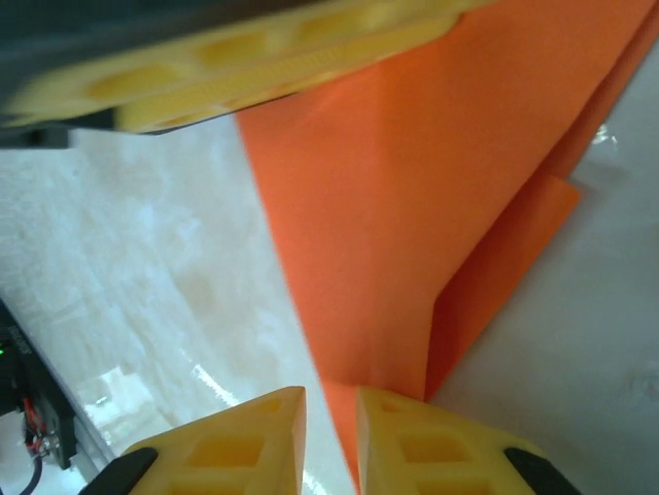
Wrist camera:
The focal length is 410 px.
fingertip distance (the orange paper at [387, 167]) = 55 millimetres.
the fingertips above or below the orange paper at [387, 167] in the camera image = Below.
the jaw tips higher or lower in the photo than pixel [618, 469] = Higher.
